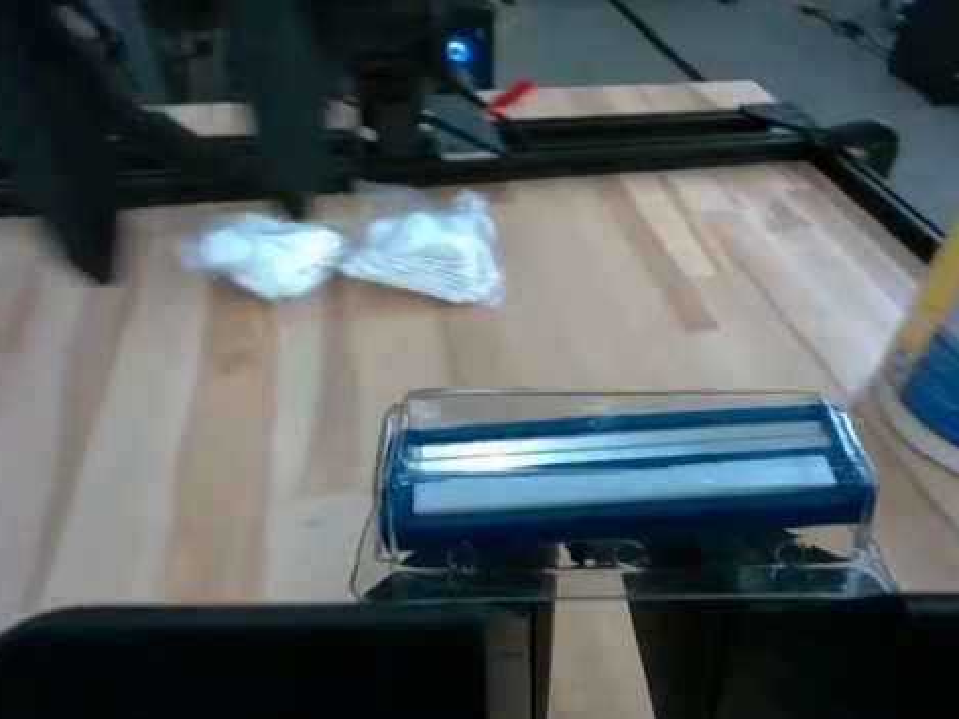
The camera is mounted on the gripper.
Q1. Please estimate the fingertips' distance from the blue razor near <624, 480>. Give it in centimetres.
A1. 5.7

